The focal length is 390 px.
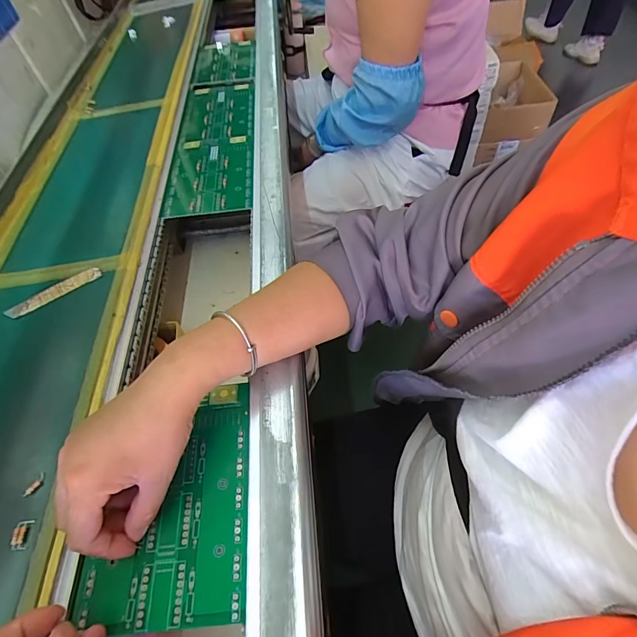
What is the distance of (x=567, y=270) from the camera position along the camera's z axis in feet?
0.693

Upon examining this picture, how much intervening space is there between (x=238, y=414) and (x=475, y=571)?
22.4 cm

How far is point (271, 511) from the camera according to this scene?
0.952ft

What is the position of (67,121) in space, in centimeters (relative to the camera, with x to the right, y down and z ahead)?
(-48.4, -37.9, 75.1)

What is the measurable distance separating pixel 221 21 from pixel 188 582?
1.873 meters

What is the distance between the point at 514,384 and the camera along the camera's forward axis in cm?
24.6

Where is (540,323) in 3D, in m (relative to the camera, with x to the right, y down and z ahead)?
(0.129, 0.003, 0.226)

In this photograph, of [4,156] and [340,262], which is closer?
[340,262]

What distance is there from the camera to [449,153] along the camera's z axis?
2.724ft

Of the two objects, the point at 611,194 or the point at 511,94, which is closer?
the point at 611,194

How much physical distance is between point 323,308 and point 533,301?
0.166 m

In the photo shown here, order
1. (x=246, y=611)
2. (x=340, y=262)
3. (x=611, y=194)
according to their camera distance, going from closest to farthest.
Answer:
(x=611, y=194)
(x=246, y=611)
(x=340, y=262)

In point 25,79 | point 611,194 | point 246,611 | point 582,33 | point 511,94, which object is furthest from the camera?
point 582,33

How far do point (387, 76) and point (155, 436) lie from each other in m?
0.690

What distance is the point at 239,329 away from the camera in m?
0.316

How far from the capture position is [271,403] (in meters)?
0.345

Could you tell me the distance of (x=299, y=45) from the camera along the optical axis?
5.009ft

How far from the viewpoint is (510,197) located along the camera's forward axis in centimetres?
26.2

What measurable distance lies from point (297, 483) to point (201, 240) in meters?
0.452

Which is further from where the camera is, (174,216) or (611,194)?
(174,216)

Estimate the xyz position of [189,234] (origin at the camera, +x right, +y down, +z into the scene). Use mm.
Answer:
(-209, -137, 630)

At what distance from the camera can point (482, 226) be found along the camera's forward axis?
0.924 ft

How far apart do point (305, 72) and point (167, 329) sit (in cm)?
162.6
